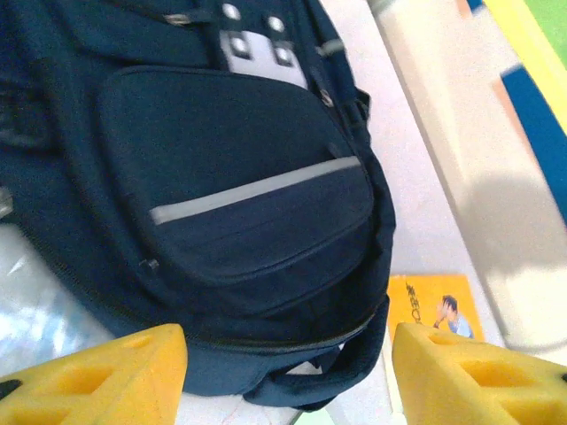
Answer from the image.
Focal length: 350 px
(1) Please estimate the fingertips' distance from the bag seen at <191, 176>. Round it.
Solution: About 15 cm.
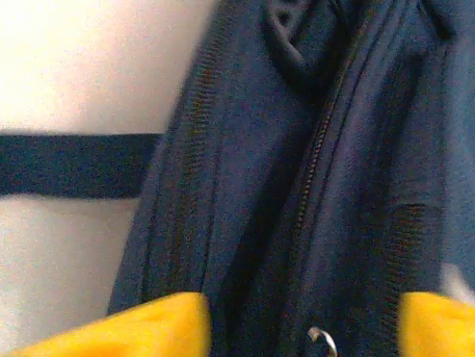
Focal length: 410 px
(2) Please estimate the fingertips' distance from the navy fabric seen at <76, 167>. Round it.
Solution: About 12 cm.
